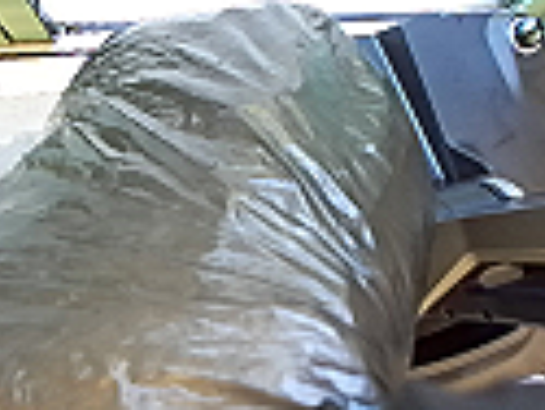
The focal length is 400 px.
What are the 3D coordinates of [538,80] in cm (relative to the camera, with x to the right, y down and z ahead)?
(38.4, -18.0, 56.0)

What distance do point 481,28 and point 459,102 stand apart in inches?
5.20

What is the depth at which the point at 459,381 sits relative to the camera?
429 millimetres

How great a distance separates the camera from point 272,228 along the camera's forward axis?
0.126m

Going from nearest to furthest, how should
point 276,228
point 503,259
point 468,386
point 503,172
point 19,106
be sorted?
1. point 276,228
2. point 503,259
3. point 468,386
4. point 503,172
5. point 19,106

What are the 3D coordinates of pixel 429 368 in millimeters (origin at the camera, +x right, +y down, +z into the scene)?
(166, 173, 412)

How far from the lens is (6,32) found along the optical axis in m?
0.732

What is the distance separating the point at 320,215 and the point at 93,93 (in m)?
0.127

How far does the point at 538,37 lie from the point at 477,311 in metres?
0.489

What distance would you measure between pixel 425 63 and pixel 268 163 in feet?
1.585

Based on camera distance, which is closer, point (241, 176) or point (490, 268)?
point (241, 176)

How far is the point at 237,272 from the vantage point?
0.461 feet

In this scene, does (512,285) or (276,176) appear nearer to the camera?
(276,176)

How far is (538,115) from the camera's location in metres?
0.547

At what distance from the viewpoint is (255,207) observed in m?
0.131

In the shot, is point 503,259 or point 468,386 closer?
point 503,259

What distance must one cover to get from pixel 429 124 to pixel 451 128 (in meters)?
0.028

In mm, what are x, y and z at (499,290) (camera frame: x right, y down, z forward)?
(156, 59, 268)

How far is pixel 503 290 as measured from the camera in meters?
0.265

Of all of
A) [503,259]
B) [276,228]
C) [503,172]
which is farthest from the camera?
[503,172]

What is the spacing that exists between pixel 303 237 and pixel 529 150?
532 mm

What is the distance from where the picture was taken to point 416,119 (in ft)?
1.759

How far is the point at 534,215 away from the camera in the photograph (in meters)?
0.211
